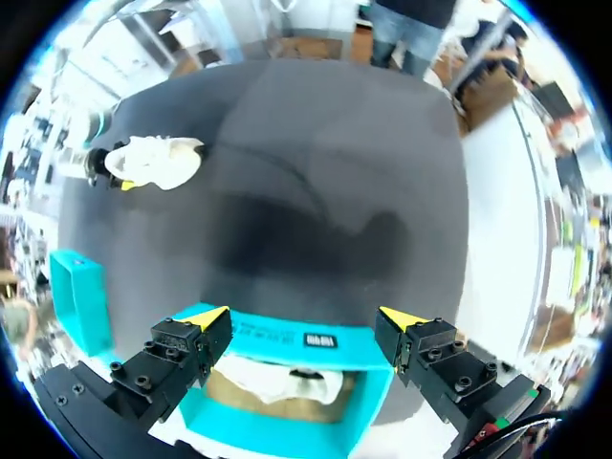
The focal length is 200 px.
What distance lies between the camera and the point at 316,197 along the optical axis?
0.38 metres

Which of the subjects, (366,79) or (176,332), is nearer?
(176,332)

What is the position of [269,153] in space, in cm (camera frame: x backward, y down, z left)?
(-38.6, -16.5, 7.2)

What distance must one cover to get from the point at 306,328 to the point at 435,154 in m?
0.47

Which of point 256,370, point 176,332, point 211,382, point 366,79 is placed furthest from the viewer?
point 366,79

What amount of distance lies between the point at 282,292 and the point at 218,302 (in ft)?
0.46

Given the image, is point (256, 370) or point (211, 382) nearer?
point (256, 370)

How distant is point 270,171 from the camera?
38.4 centimetres

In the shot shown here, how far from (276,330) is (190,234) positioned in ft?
0.86

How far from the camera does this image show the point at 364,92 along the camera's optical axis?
1.271ft

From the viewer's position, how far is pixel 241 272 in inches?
14.83

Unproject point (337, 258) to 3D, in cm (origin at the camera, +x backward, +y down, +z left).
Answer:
(-37.3, 4.6, -6.1)

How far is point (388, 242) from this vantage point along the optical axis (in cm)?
37.1

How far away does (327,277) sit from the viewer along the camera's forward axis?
0.37 m

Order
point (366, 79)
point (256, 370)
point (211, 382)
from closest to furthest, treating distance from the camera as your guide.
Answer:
point (256, 370)
point (211, 382)
point (366, 79)

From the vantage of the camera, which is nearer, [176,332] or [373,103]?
[176,332]

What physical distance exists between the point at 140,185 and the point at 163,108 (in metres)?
0.25

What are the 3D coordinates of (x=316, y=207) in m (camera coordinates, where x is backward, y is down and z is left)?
(-0.379, -0.049, -0.022)

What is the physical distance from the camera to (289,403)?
0.35 meters

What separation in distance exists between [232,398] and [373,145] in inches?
26.53

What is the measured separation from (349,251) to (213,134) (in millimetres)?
395

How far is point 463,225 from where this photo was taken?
36.7 centimetres

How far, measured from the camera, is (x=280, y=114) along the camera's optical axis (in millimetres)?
390
